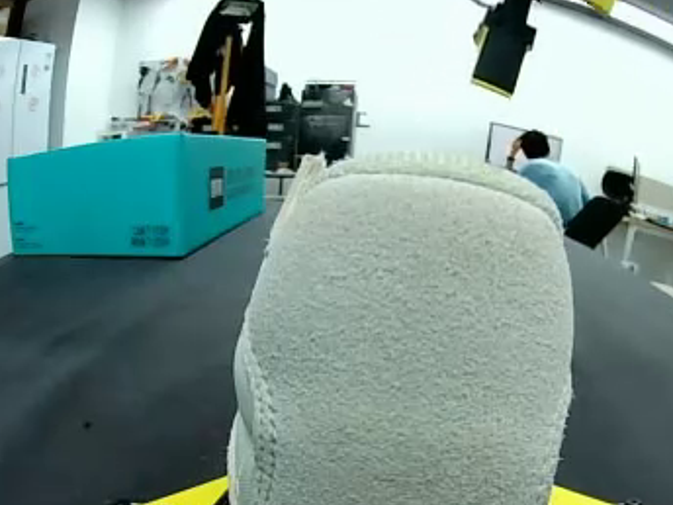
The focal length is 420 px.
The 3D distance between the point at <362, 8> and the point at <638, 100> comes to 243 cm.
Measured from the camera, the point at <135, 49> is 309 cm away.
Going straight from the point at <135, 49> to the point at <204, 228> covers 358 cm.
The camera sees the point at <71, 257> at a depth of 45 cm.
The point at <362, 8> lies at roughly 289 cm from the camera.
Between the point at <204, 228> and the point at <654, 165>, the lens is nearest to the point at <204, 228>.
The point at <368, 112> sits 306 cm from the camera.
